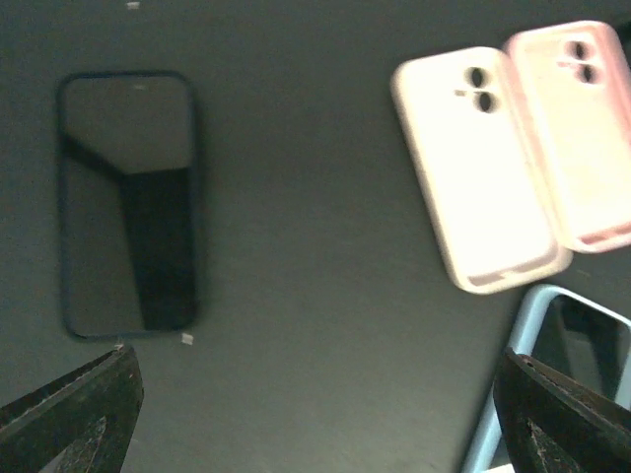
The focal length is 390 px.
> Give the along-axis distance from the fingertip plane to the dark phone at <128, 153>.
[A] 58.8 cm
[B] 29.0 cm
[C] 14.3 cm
[C]
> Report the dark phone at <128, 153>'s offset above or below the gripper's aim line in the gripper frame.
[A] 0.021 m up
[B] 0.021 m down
[A]
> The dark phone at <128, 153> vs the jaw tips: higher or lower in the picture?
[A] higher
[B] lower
[A]
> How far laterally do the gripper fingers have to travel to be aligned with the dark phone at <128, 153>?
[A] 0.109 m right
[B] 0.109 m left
[B]
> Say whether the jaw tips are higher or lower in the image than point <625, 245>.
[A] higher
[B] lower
[B]
